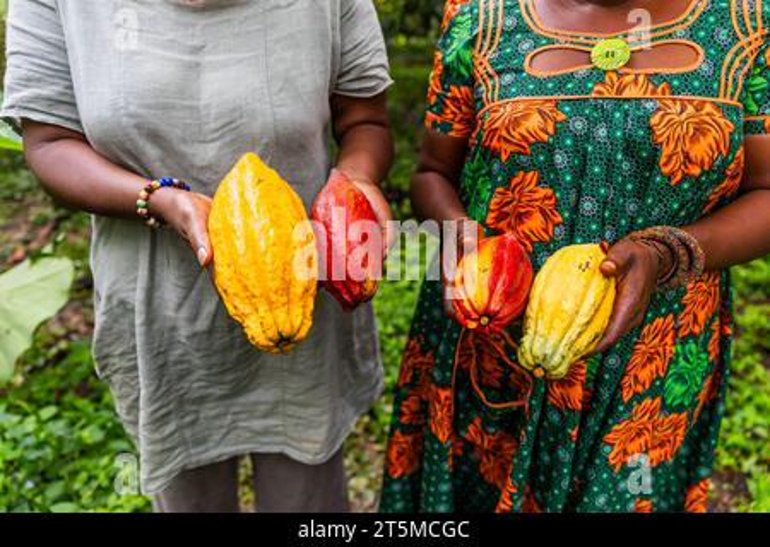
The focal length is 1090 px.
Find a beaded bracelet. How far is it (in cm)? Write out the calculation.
Position in the image: (678, 253)
Endpoints: (651, 228), (697, 277)
Size in the image = √((697 − 651)² + (277 − 228)²) = 67 px
Real size ≈ 7.2 cm
Depth = focal length × real size ÷ size in the image = 1090 × 7.2 ÷ 67 = 117.1 cm
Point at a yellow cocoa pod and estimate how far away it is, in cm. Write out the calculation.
Position in the image: (264, 255)
Endpoints: (245, 156), (283, 352)
Size in the image = √((283 − 245)² + (352 − 156)²) = 200 px
Real size ≈ 21.0 cm
Depth = focal length × real size ÷ size in the image = 1090 × 21.0 ÷ 200 = 114.5 cm
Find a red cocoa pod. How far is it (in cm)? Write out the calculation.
Position in the image: (348, 241)
Endpoints: (337, 171), (356, 305)
Size in the image = √((356 − 337)² + (305 − 171)²) = 135 px
Real size ≈ 14.5 cm
Depth = focal length × real size ÷ size in the image = 1090 × 14.5 ÷ 135 = 117.1 cm
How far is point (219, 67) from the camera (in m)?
1.22
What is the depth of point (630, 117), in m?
1.19
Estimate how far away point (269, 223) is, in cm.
113.3
